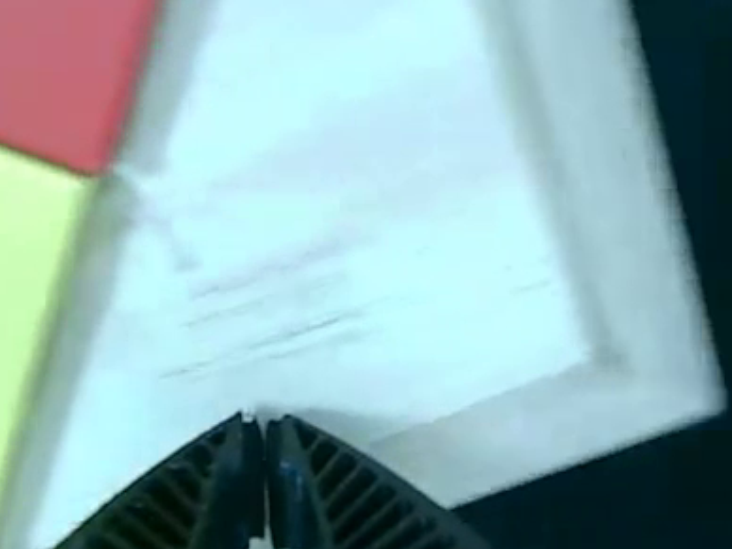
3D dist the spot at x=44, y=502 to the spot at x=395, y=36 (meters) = 0.090
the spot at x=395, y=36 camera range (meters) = 0.110
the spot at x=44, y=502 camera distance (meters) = 0.134
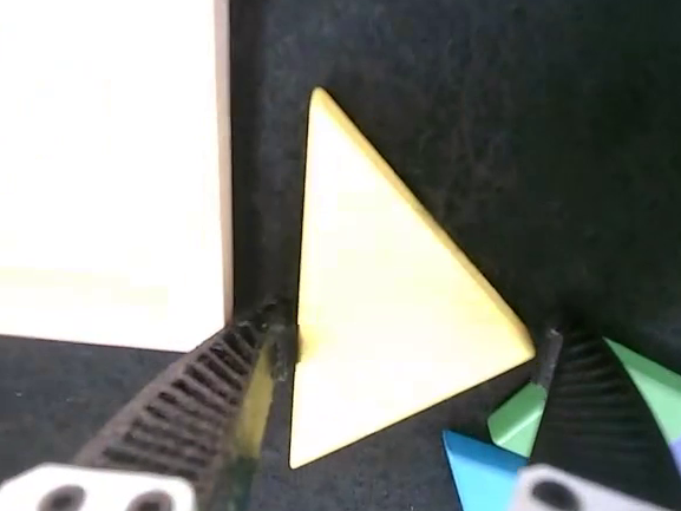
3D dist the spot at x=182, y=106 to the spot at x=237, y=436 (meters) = 0.058
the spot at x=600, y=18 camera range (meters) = 0.086
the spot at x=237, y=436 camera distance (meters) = 0.091
